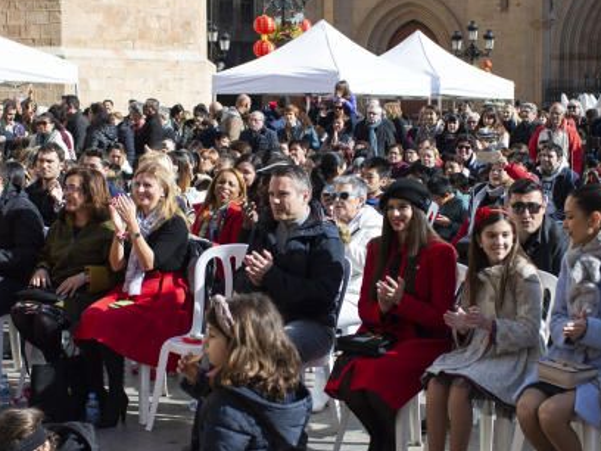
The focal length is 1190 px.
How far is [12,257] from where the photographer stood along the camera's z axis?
23.1 feet

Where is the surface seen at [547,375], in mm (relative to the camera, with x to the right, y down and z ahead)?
(1068, 647, 5184)

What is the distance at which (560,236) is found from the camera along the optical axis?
6.25 meters

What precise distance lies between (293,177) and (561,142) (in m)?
4.74

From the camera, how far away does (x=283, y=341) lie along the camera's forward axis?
3.88 m

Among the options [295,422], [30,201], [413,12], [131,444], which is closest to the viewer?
[295,422]

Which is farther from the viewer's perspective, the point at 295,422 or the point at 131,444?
the point at 131,444

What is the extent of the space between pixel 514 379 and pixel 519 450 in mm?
316

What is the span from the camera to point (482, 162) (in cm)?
1171

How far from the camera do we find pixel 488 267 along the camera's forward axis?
559 cm

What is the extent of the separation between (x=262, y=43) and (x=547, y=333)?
15.3m

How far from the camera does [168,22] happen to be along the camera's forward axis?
66.5 ft

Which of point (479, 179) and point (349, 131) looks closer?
point (479, 179)

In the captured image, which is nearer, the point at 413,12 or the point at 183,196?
the point at 183,196

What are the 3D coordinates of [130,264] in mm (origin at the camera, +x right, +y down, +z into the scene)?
(-974, 223, 6811)

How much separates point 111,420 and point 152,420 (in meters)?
0.27

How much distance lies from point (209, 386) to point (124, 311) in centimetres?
267

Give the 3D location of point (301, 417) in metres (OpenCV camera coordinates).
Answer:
(0.00, 0.62, 3.88)

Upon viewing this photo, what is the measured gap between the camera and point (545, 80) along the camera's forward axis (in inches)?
1213

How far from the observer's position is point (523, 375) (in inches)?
215

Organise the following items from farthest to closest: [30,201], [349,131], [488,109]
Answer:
[488,109], [349,131], [30,201]

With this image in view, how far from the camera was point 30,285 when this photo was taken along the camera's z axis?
7.06 meters

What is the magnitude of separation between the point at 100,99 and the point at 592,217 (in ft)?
48.3
